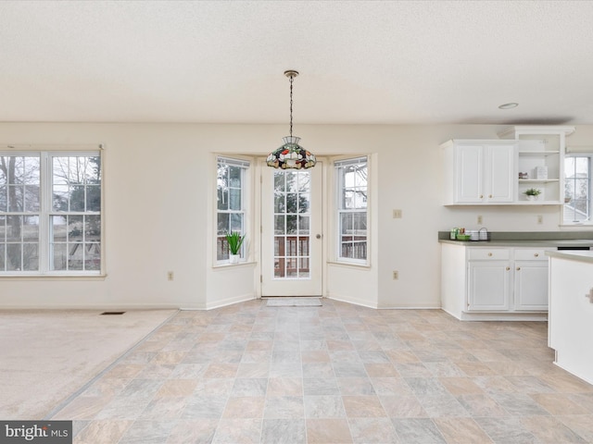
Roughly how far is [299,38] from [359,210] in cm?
269

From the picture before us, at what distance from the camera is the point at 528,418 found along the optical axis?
1896 mm

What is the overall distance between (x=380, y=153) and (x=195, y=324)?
3.07m

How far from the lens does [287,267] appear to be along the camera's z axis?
15.9 ft

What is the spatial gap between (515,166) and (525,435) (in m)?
3.19

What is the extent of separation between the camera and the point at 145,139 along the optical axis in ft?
14.0

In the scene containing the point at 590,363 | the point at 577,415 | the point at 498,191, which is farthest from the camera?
the point at 498,191

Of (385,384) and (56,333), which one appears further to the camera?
(56,333)

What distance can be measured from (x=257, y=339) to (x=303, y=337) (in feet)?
1.46

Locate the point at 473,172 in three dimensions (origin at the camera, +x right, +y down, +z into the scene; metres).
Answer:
(2.11, -0.59, 3.99)

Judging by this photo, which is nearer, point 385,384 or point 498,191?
point 385,384

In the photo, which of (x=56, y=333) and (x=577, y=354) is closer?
(x=577, y=354)

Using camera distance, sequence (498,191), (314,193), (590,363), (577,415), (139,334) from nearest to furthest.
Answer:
(577,415)
(590,363)
(139,334)
(498,191)
(314,193)

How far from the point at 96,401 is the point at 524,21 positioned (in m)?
3.57

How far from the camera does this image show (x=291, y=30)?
222 centimetres

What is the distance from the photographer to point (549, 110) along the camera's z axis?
3.82 metres

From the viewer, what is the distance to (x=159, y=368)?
2.54m

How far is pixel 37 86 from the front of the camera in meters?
3.16

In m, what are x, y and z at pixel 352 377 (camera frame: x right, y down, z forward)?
(0.40, 1.12, 2.40)

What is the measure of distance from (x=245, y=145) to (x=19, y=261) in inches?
128

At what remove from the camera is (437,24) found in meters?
2.16

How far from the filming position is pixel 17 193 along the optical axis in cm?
430

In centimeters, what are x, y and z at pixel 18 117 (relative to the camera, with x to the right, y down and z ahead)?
(-337, -127, 407)
